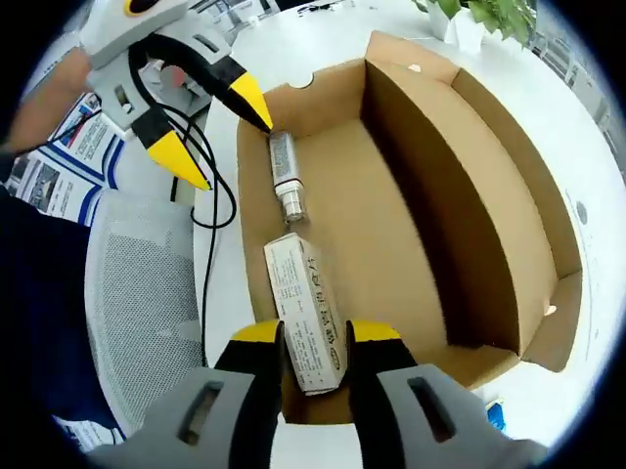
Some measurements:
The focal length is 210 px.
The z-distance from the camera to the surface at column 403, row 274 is 172 mm.
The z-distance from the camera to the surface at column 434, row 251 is 165 mm.
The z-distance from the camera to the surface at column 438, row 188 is 138 mm.
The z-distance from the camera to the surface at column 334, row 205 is 212 mm.
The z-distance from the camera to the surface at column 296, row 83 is 313 mm.
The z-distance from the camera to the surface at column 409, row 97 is 126 mm.
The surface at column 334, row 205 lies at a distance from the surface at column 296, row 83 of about 275 mm.
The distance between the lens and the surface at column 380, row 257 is 183 mm.
